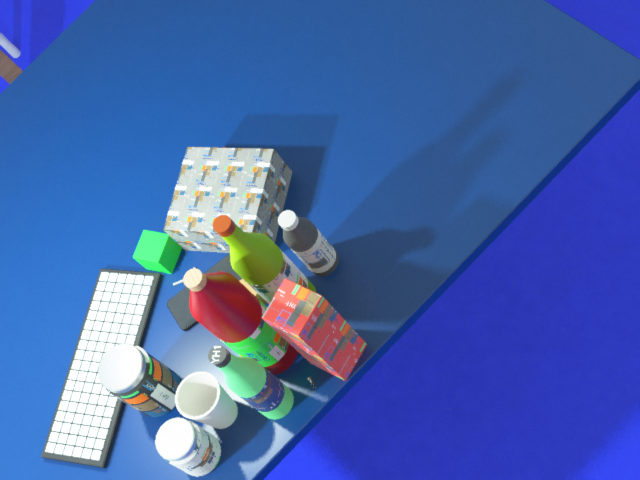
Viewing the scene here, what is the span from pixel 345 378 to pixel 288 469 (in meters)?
0.930

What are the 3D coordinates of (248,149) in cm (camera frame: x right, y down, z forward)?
(-12.6, -15.9, 208.0)

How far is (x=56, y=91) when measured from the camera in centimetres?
243.4

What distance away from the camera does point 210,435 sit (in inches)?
75.89

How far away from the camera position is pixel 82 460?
6.624 ft

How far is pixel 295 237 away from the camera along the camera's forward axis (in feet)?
6.258

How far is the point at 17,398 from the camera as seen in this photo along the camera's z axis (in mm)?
2140

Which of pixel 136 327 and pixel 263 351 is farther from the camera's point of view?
pixel 136 327

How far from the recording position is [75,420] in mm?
2055

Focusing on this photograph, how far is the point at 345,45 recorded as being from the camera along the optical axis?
221.5 cm

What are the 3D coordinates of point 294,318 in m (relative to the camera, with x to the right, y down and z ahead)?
(-0.038, 0.117, 1.759)

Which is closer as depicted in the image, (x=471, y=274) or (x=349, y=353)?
(x=349, y=353)

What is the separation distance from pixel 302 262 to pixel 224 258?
149mm

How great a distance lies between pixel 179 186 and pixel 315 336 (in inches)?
18.25

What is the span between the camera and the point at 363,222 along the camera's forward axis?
2037mm

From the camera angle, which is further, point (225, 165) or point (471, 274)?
point (471, 274)

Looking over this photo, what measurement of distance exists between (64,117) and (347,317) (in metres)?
0.800

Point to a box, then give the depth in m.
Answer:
(314,329), 1.777 m
